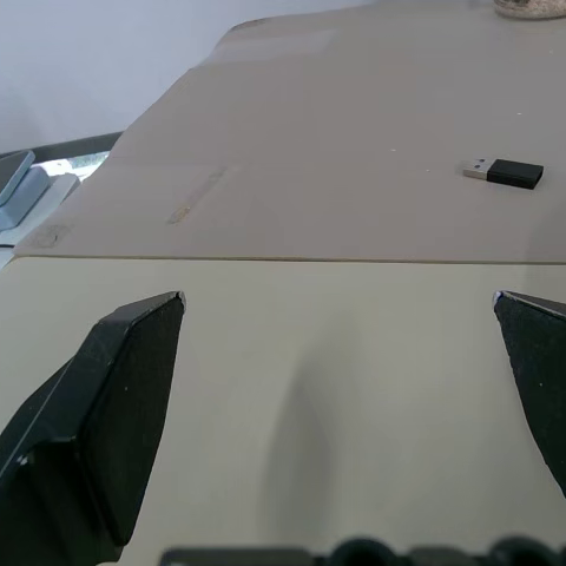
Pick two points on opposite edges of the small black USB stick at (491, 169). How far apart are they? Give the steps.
True size ~ 3.9 cm
Edges: (462, 165), (540, 178)
Apparent size = sqrt((540 - 462)**2 + (178 - 165)**2) = 79 px
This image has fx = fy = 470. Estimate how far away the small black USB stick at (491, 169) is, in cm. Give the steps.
Depth = focal length * true size / apparent size = 470 * 3.9 / 79 = 23.2 cm
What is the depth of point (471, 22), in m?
0.415
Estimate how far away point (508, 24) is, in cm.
39.2
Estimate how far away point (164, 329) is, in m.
0.090
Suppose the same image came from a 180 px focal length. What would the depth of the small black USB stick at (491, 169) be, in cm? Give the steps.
Depth = focal length * true size / apparent size = 180 * 3.9 / 79 = 8.9 cm
